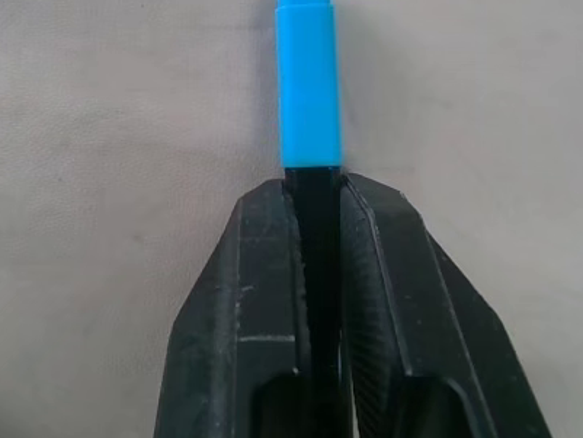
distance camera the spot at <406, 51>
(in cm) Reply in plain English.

Maybe 10.1 centimetres.

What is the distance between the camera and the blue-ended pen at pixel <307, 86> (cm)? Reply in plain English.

About 9.4 centimetres.

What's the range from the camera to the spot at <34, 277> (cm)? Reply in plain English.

Depth: 9.8 centimetres.

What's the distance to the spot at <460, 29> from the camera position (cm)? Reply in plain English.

10.1 centimetres or so.

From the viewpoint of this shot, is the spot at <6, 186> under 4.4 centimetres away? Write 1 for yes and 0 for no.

0

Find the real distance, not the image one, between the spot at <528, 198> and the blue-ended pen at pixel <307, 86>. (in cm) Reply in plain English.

Around 4.3 centimetres.

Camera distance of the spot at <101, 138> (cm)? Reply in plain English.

I'd estimate 9.9 centimetres.

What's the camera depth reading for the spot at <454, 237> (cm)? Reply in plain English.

The depth is 10.1 centimetres.

